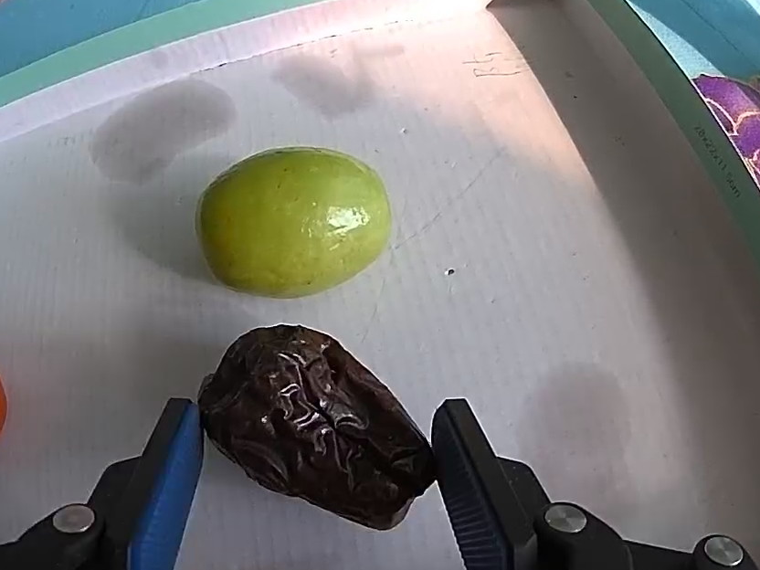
1. what length is the dark wrinkled fruit near (x=291, y=406)
(Unit: centimetres) No need to be exact.
Approx. 5cm.
2. So which is further, the dark wrinkled fruit near (x=291, y=406) or the white tray?
The white tray.
3. the dark wrinkled fruit near (x=291, y=406) broader than 5.3cm
(yes/no)
No.
4. Planning a pinch grasp: is the green fruit near (x=291, y=220) narrower than the 2.6cm finger gap? (yes/no)
No.
5. How far apart are the white tray near (x=565, y=278) and the dark wrinkled fruit near (x=291, y=406) in real space, point to point (centimetres)? No need to be exact.
Approx. 9cm.
